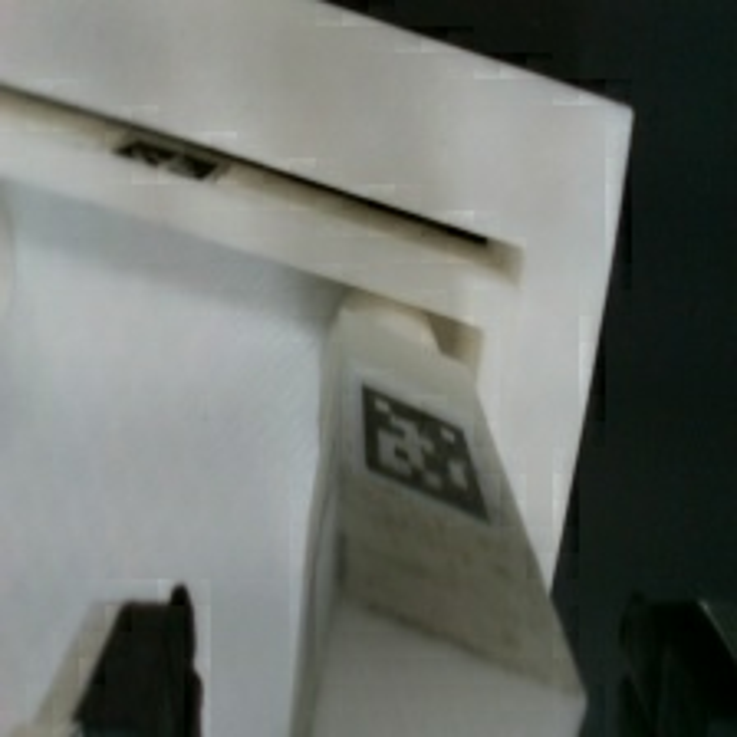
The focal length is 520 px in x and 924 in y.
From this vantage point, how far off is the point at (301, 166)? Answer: Roughly 108 mm.
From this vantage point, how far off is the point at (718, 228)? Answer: Roughly 145 mm.
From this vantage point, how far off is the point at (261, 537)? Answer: Roughly 151 mm.
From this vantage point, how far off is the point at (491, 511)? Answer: Roughly 79 mm.
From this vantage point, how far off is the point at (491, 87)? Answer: Roughly 108 mm.
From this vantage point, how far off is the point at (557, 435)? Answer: Roughly 123 mm.
